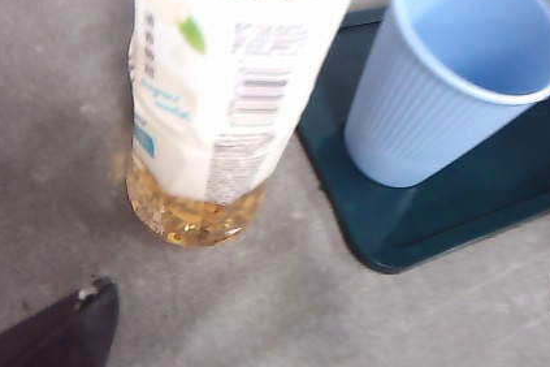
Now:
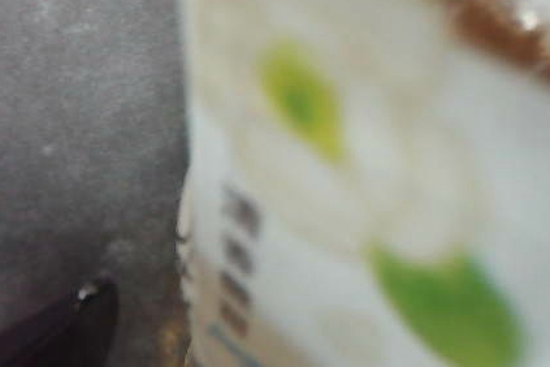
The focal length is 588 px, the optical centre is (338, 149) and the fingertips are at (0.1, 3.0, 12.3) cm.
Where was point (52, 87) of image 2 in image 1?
[40, 9]
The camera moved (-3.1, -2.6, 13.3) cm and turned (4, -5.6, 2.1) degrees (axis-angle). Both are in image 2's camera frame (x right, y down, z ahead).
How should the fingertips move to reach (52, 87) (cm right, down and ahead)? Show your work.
In image 1: (40, 9)
Lens distortion: small
With the camera's turn undone = (40, 9) rotated by (-4, 5.6, -2.1) degrees = (108, 66)
Shift in x = 108 - 52 = 56 px
Pixels from centre = 108 - 338 = -230 px
Depth = (focal length · move right - pixels from centre · move ahead) / shift = (588 · (-3.1) - (-230) · 13.3) / 56 = (-1822.8 - (-3059)) / 56 = 1236.2 / 56 = 22.1 cm
Right of the camera ≈ -10.6 cm
Down from the camera ≈ -2.3 cm
Offset = (right, down, depth) - fingertips = (-10.6, -2.3, 22.1) - (0.1, 3.0, 12.3) = (-10.7, -5.3, 9.8) cm
Would closing now pinch that exact spot? no
